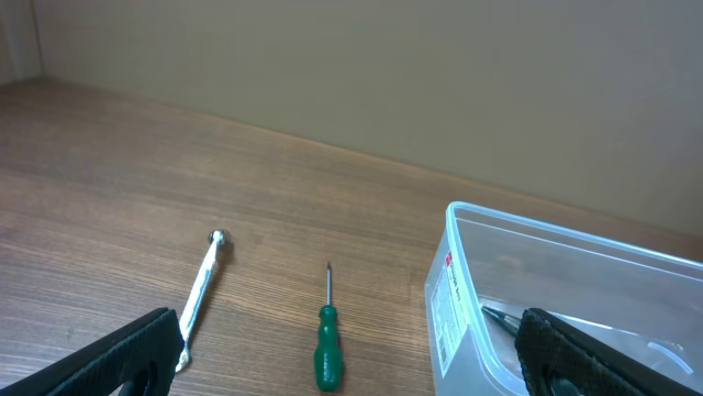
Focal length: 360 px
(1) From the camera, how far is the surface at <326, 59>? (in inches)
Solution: Roughly 21.5 in from the viewpoint.
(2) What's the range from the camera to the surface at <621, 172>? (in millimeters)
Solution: About 598 mm from the camera.
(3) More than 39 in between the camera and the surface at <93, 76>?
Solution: Nope
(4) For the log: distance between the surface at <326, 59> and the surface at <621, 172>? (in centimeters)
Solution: Roughly 52.4 cm.
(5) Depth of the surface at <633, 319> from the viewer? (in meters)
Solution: Looks like 0.371 m.
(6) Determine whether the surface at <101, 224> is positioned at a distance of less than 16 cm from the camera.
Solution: Nope
